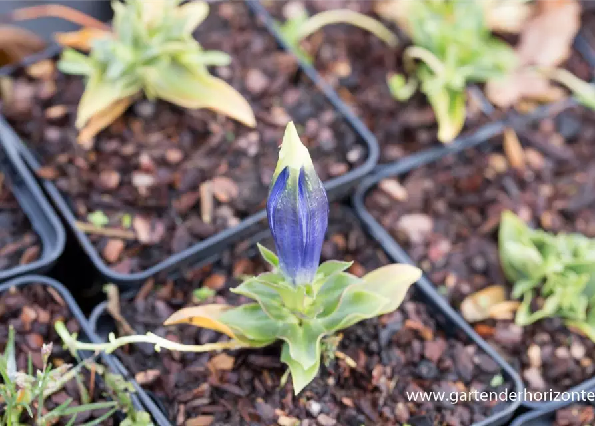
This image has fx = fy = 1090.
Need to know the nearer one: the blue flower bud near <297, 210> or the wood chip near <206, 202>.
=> blue flower bud
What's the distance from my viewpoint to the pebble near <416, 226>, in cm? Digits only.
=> 37.0
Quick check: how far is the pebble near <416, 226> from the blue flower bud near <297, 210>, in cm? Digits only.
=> 10.0
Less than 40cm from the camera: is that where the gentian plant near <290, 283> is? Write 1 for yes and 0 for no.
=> 1
